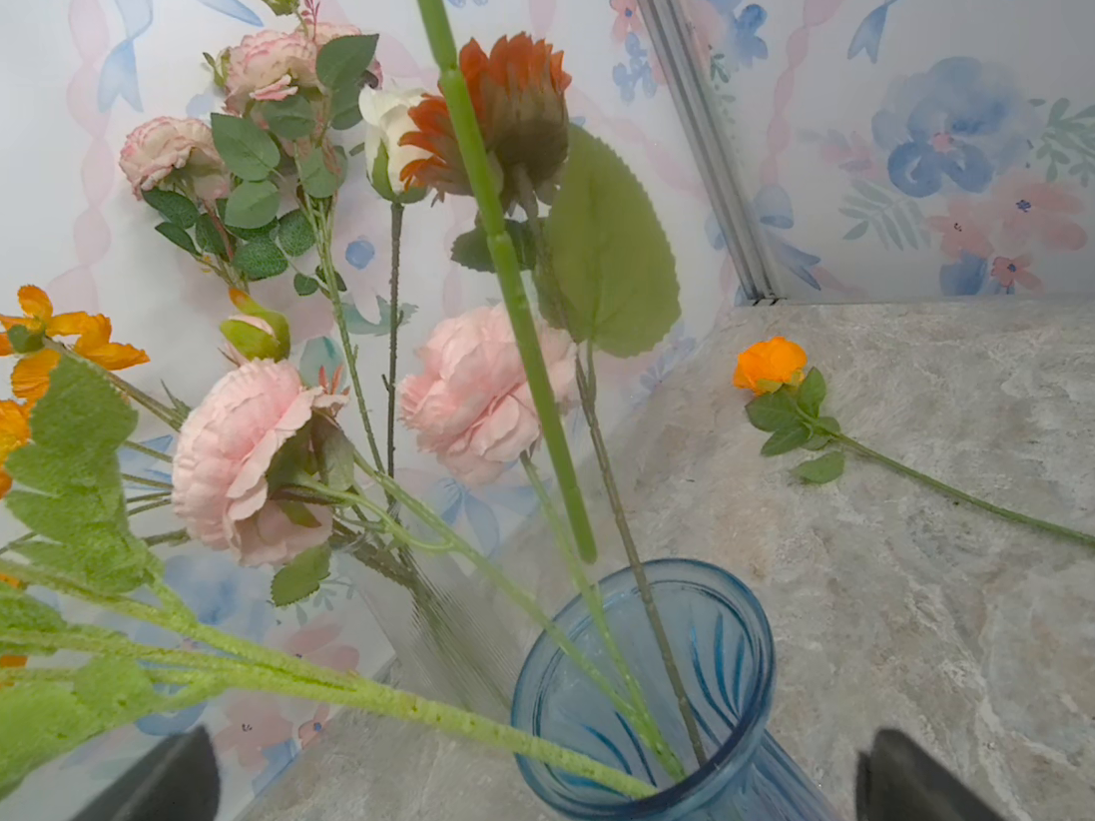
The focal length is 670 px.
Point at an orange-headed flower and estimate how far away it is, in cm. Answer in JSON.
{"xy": [773, 364], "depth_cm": 70.0}
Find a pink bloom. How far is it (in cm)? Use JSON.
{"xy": [261, 402], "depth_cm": 25.4}
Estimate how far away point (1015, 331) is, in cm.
62.3
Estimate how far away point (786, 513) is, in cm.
57.9
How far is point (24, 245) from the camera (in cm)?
53.0
